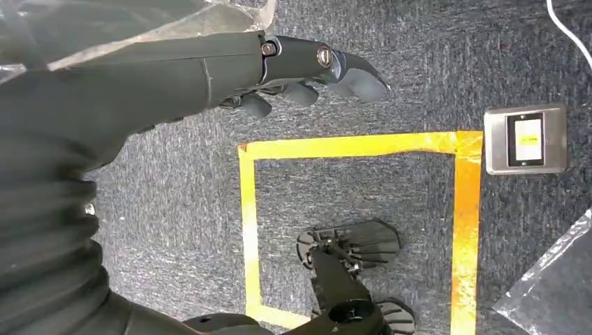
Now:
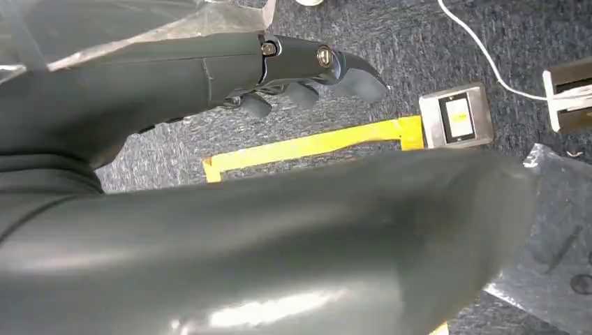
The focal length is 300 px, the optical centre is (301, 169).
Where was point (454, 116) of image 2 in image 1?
[523, 137]
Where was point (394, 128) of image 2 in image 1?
[450, 140]
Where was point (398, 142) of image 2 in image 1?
[452, 156]
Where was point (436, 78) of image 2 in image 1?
[509, 92]
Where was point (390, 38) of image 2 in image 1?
[462, 41]
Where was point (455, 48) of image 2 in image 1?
[538, 61]
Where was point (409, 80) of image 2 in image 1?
[476, 91]
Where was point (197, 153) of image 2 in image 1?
[233, 138]
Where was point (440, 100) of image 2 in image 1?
[509, 117]
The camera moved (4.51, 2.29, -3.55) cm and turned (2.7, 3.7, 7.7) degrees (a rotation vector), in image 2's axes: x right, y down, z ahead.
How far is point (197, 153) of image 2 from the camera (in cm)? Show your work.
Same point in image 1: (233, 138)
Lens distortion: small
Without the rotation = (233, 138) rotated by (-2.7, -3.7, -7.7) degrees = (210, 163)
Parallax in x = 210 - 197 = 13 px
Pixels from centre = 210 - 301 = -91 px
Depth = (focal length * move right - pixels from centre * move ahead) / parallax = (300 * 4.51 - (-91) * (-3.55)) / 13 = (1353 - 323.05) / 13 = 1029.95 / 13 = 79.2 cm
